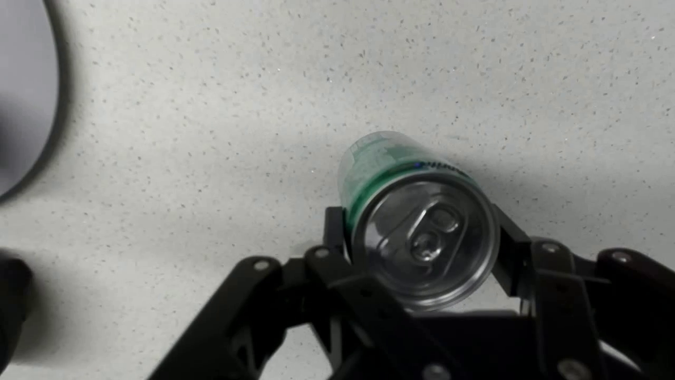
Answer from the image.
- Where along the depth axis is the spot at (409, 238), counting from the camera? A rough figure will do.
- ~15 cm.
- Need depth of the spot at (606, 23) from the camera. A rough figure will do.
- ~28 cm.
- Say which is more distant from the camera: the spot at (123, 349) or the spot at (203, 187).
- The spot at (123, 349).
- Which is the closer of the two, the spot at (421, 206) or the spot at (330, 72)?
- The spot at (421, 206).
- Checking: how far is the spot at (123, 349) from the spot at (421, 206)? A rough figure will do.
- ~35 cm.
- What depth does the camera see the spot at (96, 104) at? A rough figure will do.
- ~29 cm.
